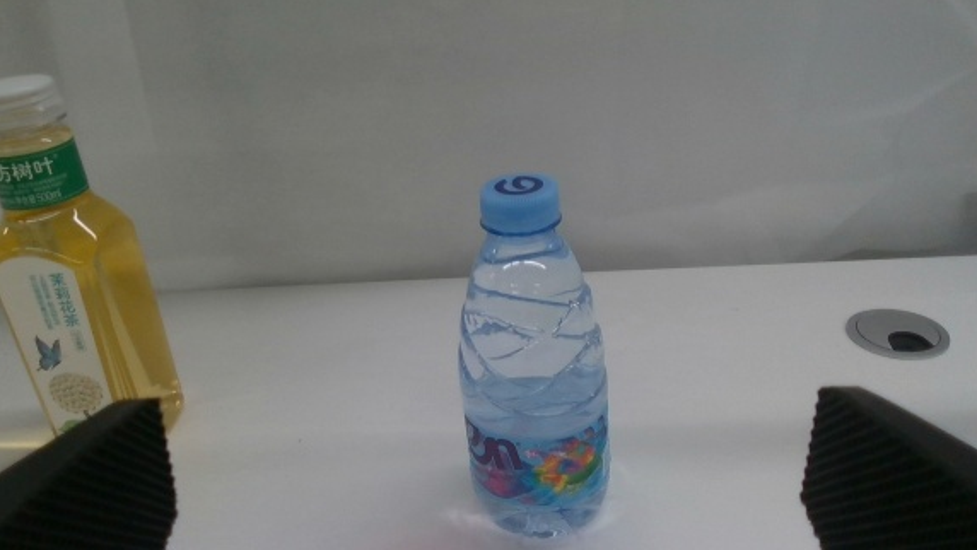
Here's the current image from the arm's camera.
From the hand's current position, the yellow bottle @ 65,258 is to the left.
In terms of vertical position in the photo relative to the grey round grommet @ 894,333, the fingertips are further down.
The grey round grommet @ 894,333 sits 444 mm from the gripper's fingertips.
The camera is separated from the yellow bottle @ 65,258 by 374 mm.
